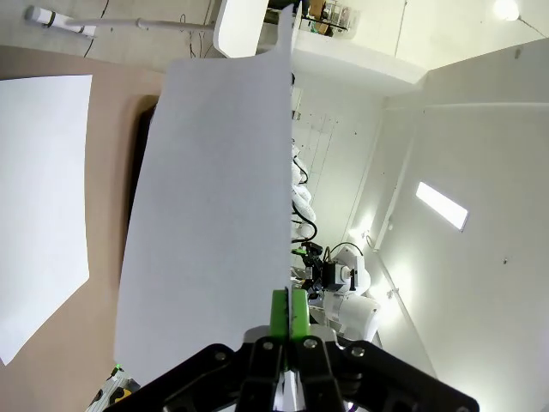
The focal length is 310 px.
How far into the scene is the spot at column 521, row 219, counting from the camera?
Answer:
153.3 centimetres.
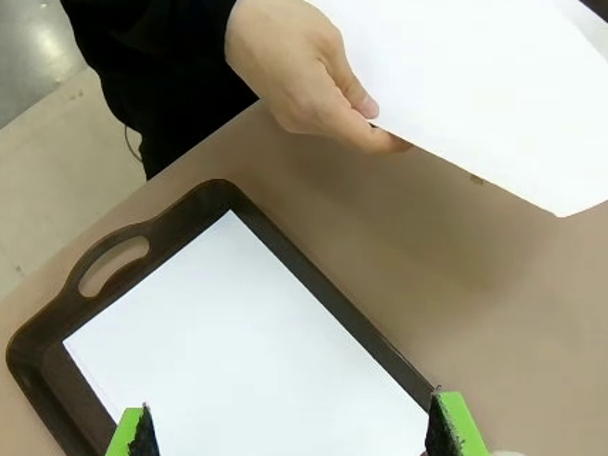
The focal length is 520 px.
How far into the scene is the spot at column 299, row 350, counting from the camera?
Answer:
47.2 centimetres.
